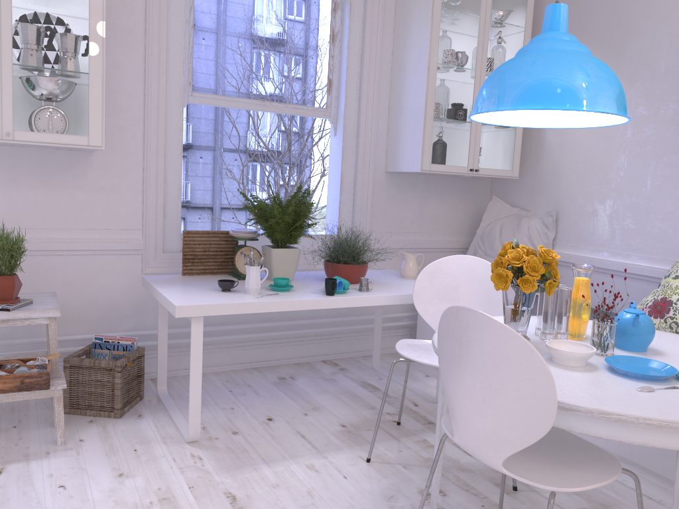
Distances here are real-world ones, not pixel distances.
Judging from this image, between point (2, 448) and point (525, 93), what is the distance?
2.42 m

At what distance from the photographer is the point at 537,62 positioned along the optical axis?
1.97 m

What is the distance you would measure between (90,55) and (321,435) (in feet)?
6.57

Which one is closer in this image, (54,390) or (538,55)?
(538,55)

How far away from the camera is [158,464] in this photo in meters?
2.32

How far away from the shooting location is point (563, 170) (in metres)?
3.80

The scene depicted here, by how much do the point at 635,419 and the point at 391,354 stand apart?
2.66 meters

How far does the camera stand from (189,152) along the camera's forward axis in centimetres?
659

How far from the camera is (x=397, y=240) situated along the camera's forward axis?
13.2ft

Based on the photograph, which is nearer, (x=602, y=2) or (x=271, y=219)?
(x=271, y=219)

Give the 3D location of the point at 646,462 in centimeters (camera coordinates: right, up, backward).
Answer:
(132, -89, -252)

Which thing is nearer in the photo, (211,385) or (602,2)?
(211,385)

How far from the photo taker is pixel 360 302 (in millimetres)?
2759

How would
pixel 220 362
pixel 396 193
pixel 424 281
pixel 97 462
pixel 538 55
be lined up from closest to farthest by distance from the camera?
1. pixel 538 55
2. pixel 97 462
3. pixel 424 281
4. pixel 220 362
5. pixel 396 193

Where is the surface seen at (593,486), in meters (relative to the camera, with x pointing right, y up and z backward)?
(0.61, -0.56, -1.41)

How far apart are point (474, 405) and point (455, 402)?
0.29 ft

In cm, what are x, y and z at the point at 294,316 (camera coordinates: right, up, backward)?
(-29, -39, -374)

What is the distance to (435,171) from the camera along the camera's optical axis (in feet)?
11.9

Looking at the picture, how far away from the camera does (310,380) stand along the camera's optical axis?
11.1 feet

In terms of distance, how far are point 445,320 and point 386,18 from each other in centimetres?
274

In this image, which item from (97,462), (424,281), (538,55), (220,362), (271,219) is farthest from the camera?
(220,362)

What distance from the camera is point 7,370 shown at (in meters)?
2.38

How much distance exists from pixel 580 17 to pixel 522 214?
4.24ft
